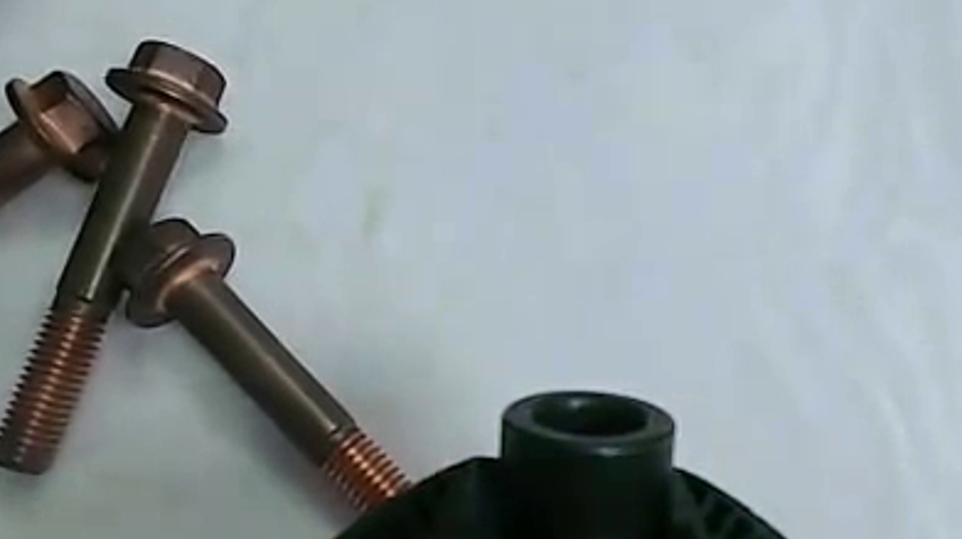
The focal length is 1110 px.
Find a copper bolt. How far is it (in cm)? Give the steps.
Pixel: (175, 267)
Edge pixels: (145, 232), (324, 473)
Size in the image = √((324 − 145)² + (473 − 232)²) = 300 px
Physical size ≈ 5.0 cm
Depth = focal length × physical size / size in the image = 1110 × 5.0 / 300 = 18.5 cm
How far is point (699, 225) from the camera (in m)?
0.197
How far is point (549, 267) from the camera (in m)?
0.195
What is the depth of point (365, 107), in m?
0.203
